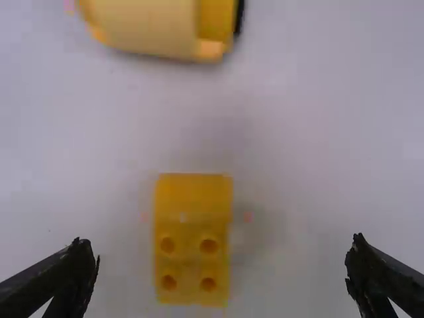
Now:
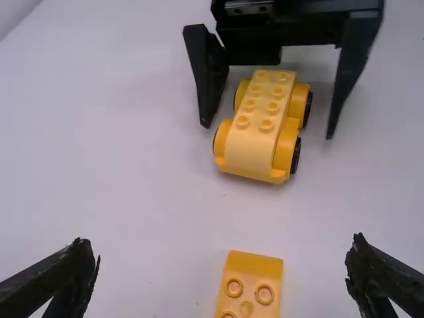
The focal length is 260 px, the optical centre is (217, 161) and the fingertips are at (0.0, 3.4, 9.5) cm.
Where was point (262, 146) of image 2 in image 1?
[171, 3]
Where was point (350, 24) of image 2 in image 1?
out of view
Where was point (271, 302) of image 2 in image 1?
[217, 247]
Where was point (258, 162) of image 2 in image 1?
[170, 32]
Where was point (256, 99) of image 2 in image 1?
out of view
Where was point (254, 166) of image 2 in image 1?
[166, 41]
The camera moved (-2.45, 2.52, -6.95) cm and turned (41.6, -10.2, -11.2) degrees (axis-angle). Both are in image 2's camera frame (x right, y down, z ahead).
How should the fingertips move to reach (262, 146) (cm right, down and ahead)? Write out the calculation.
Same point in image 1: (171, 3)
Lens distortion: small
With the camera's turn undone = (171, 3) rotated by (-41.6, 10.2, 11.2) degrees = (232, 207)
Shift in y = 207 - 146 = 61 px
Pixels from centre = 207 - 161 = 46 px
Depth = (focal length * move down - pixels from centre * move ahead) / shift = (260 * 2.52 - 46 * (-6.95)) / 61 = (655.2 - (-319.7)) / 61 = 974.9 / 61 = 16.0 cm
Right of the camera = (x - centre x) * depth / focal length = (262 - 217) * 16.0 / 260 = 2.8 cm
Down from the camera = (y - centre y) * depth / focal length = (146 - 161) * 16.0 / 260 = -0.9 cm
From the fingertips = (right, down, depth) - fingertips = (2.8, -0.9, 16.0) - (0.0, 3.4, 9.5) = (2.8, -4.3, 6.5) cm
Is that point where the fingertips would close? no
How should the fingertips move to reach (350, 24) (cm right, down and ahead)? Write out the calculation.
Same point in image 1: out of view, so can't triangulate
Estimated depth ~ 15.9 cm
Right of the camera ~ 8.3 cm
Down from the camera ~ -8.5 cm
From the fingertips = (right, down, depth) - fingertips = (8.3, -8.5, 15.9) - (0.0, 3.4, 9.5) = (8.3, -11.9, 6.4) cm
Is that point where the fingertips would close? no
